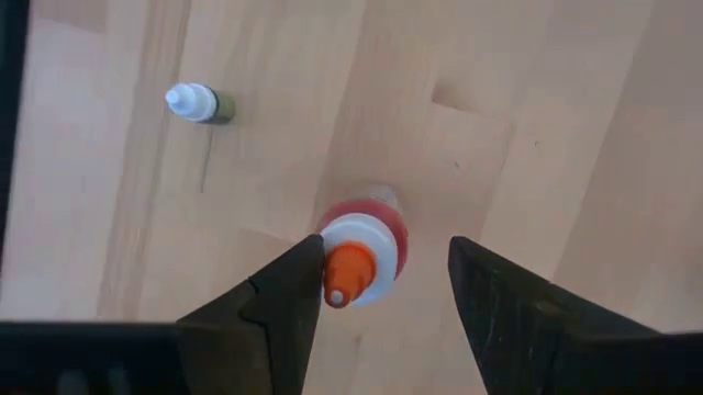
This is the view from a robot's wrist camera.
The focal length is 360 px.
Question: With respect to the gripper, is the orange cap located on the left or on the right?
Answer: Left

